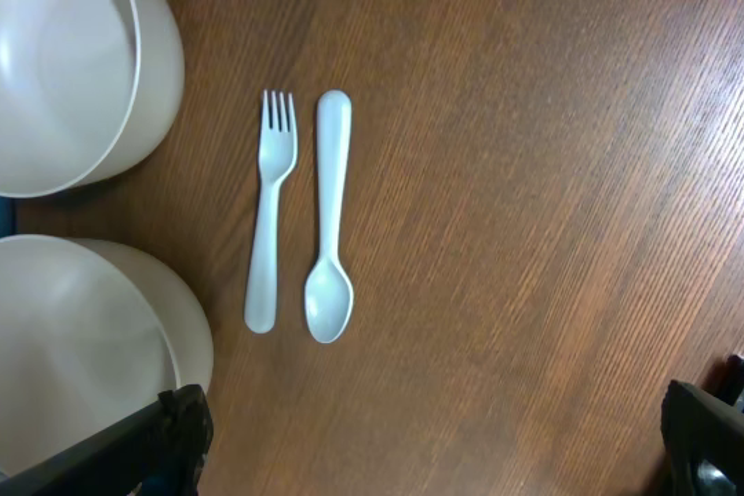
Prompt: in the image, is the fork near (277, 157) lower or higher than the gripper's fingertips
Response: Higher

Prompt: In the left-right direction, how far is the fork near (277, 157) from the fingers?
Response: 9.7 cm to the left

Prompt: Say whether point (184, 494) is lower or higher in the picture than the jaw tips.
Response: Lower

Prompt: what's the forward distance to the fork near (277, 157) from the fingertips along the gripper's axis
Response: Around 21.5 cm

